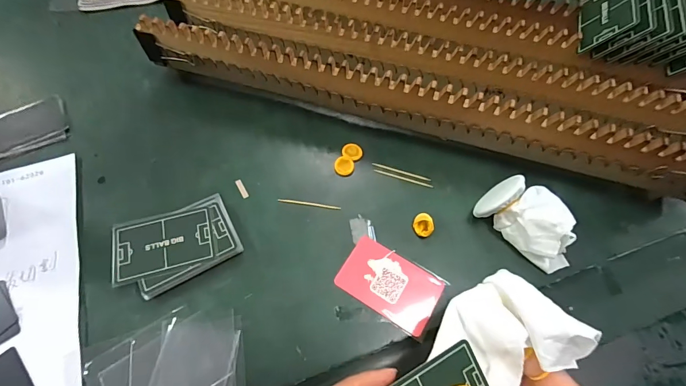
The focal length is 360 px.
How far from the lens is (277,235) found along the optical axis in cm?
33.4

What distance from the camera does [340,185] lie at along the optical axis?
1.187 feet

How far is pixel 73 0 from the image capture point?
18.77 inches

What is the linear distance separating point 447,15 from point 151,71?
345mm

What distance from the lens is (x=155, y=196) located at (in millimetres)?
350

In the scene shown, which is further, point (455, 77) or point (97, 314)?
point (455, 77)

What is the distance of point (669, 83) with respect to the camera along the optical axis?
1.168 feet

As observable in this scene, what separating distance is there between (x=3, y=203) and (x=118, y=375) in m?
0.21

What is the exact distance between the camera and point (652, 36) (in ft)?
1.07

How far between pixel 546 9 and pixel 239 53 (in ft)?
1.08

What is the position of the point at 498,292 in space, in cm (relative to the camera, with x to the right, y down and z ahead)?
(10.5, 6.7, 24.0)

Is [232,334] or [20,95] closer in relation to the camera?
[232,334]

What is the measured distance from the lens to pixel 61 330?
11.27 inches

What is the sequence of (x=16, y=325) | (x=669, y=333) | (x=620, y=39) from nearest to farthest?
(x=16, y=325) → (x=620, y=39) → (x=669, y=333)

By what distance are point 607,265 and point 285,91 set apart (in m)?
0.36

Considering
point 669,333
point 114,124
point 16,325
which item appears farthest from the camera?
point 669,333

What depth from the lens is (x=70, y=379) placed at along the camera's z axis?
27.2 centimetres

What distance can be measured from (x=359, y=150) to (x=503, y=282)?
195 millimetres

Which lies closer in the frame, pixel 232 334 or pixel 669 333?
pixel 232 334

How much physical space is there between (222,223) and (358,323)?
150mm

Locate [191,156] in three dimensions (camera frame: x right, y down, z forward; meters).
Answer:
(-0.158, -0.038, 0.373)

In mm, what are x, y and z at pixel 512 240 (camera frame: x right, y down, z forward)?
(157, 44, 330)

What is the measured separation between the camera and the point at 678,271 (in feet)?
1.13
